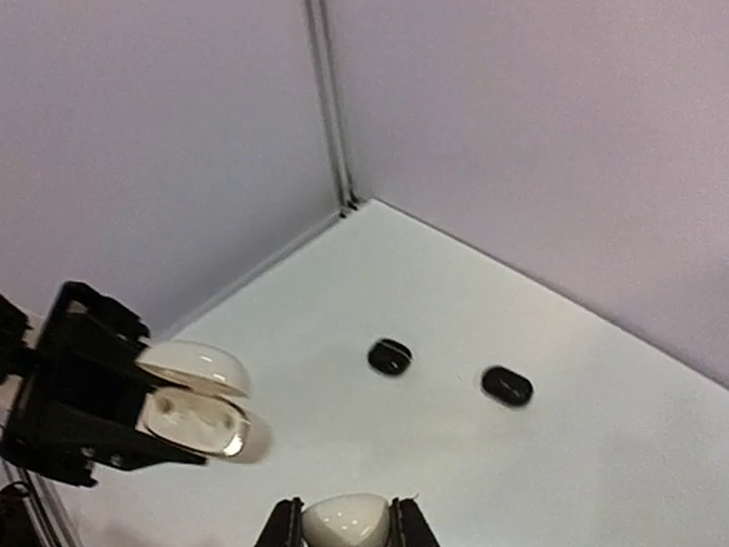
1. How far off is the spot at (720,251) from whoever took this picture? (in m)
0.473 m
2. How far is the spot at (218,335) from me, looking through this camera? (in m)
0.716 m
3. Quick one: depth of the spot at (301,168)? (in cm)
85.5 cm
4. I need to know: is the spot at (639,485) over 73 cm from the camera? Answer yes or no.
No
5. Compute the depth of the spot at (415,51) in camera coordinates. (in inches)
25.2 in
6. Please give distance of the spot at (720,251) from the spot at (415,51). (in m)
0.463 m
